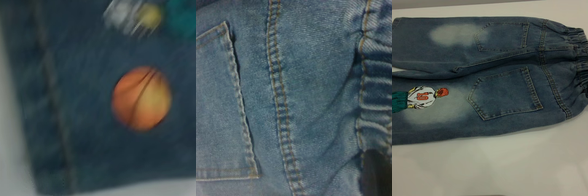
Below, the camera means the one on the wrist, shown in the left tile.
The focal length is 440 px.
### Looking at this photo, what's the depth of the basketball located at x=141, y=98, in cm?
~20.2 cm

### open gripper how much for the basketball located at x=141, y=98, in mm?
~28 mm

